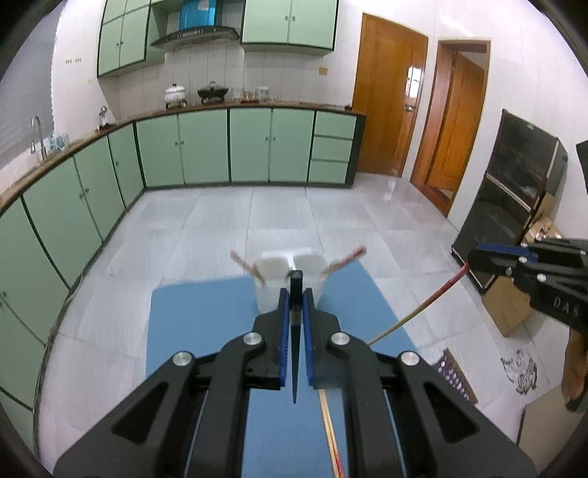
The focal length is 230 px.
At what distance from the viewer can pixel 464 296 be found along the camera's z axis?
1180 millimetres

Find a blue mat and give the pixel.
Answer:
[205,323]

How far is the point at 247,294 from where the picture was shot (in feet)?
1.70

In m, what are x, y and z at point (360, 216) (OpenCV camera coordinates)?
(0.540, -0.202, 1.821)

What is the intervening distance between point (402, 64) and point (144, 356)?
3377 mm

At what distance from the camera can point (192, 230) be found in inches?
59.15

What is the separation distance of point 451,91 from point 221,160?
9.285 feet

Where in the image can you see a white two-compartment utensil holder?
(284, 280)

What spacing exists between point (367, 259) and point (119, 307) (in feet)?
5.03

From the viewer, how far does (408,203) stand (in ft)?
7.04

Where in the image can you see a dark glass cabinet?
[515, 184]

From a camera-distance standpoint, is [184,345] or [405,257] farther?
[405,257]

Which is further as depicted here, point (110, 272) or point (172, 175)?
point (172, 175)

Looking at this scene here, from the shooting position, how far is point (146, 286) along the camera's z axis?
106.9cm

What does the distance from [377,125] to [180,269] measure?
2.51 meters

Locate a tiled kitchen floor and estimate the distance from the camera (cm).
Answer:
[221, 221], 161.9 cm

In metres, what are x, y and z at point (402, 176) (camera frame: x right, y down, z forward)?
(1.478, -0.888, 2.768)

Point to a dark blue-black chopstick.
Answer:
(295, 352)

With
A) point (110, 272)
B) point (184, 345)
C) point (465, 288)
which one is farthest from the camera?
point (465, 288)

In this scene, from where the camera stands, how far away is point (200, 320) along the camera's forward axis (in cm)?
44.7

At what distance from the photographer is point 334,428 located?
29.2 cm

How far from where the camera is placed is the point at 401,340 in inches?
17.45
